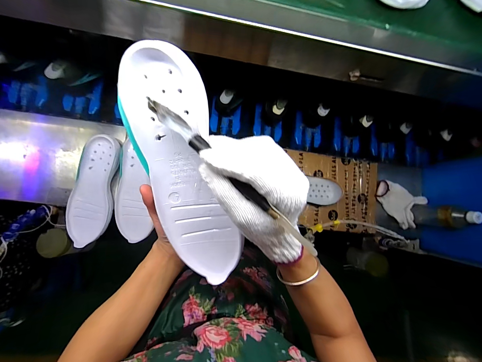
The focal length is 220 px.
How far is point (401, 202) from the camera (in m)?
0.643
